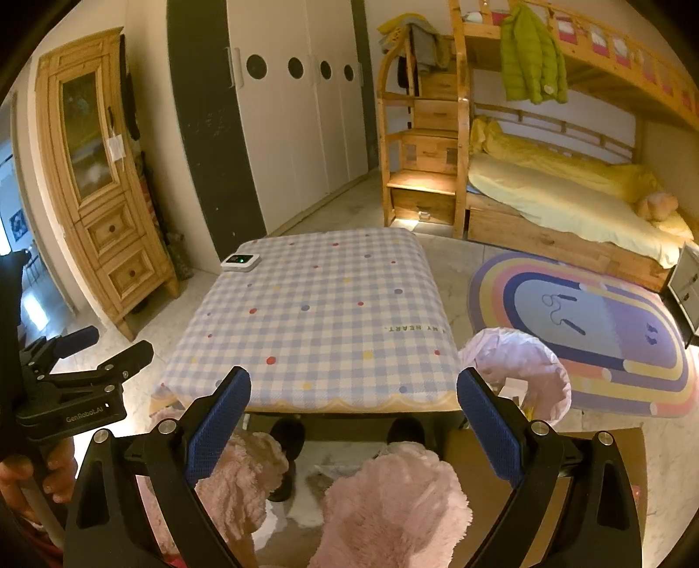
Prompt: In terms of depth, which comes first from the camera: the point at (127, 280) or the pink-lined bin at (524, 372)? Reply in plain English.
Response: The pink-lined bin at (524, 372) is the nearer one.

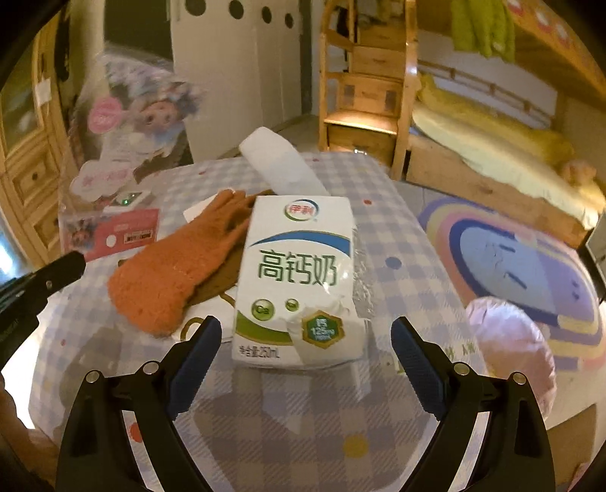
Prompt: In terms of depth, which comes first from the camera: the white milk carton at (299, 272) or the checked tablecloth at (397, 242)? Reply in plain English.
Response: The white milk carton is the nearer one.

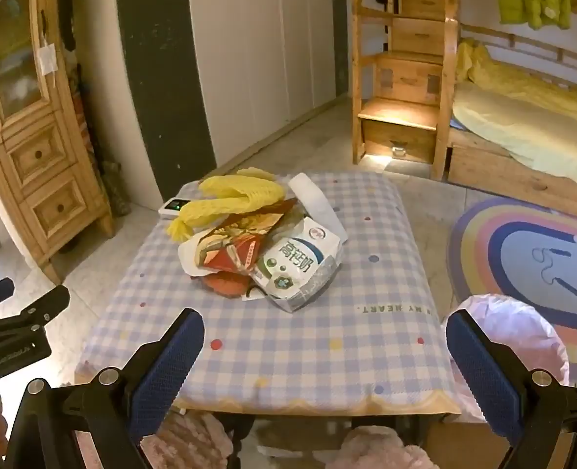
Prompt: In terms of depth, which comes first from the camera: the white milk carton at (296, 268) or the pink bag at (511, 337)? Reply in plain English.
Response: The white milk carton is the nearer one.

